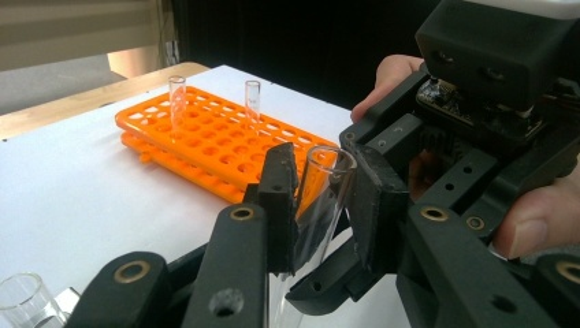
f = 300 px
Q: Which is further into the scene, pixel (26,265) or pixel (245,301)?
A: pixel (26,265)
Q: How far away from the viewer does pixel (545,196) sit?
A: 10.6 centimetres
Q: Estimate depth: pixel (77,22).
A: 136.3 centimetres
